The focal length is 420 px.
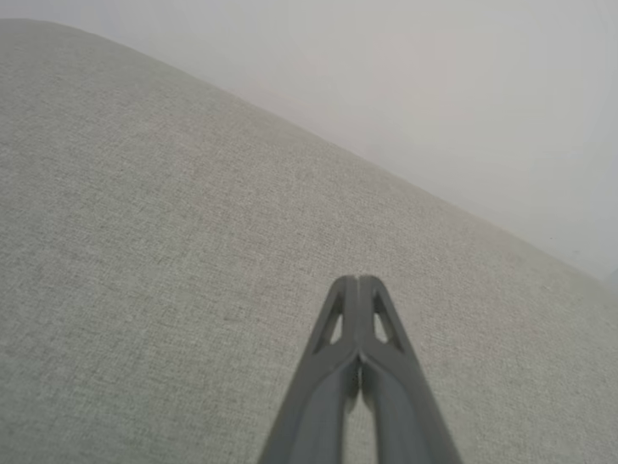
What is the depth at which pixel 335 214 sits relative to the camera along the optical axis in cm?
31.0

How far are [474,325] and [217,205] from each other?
0.618 ft

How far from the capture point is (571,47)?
0.531 metres

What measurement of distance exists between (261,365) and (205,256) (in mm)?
71

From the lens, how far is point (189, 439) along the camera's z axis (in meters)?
0.180

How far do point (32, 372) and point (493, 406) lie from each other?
228 millimetres

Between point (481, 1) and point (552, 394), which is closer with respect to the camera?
point (552, 394)

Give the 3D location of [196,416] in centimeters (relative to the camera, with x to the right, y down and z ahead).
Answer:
(-4.7, 7.8, 18.6)

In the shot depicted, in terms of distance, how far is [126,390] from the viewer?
18.4cm

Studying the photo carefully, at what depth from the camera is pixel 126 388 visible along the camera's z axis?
7.27 inches

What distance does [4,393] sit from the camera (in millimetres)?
169

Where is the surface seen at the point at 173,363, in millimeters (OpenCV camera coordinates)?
(-60, 59, 198)

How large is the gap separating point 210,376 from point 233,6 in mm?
510

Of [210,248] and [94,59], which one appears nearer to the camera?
[210,248]

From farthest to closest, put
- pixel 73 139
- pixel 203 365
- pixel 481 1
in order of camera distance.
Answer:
pixel 481 1, pixel 73 139, pixel 203 365

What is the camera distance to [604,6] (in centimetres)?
49.3

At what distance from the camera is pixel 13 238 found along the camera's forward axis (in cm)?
21.2

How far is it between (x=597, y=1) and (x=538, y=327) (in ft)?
1.565

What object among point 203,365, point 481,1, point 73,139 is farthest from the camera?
point 481,1

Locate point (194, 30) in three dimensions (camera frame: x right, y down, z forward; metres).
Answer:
(-0.154, -0.274, 0.577)

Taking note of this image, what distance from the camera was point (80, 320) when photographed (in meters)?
0.196

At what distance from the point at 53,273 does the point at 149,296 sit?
4.3 centimetres

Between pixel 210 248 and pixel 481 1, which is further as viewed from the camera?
pixel 481 1
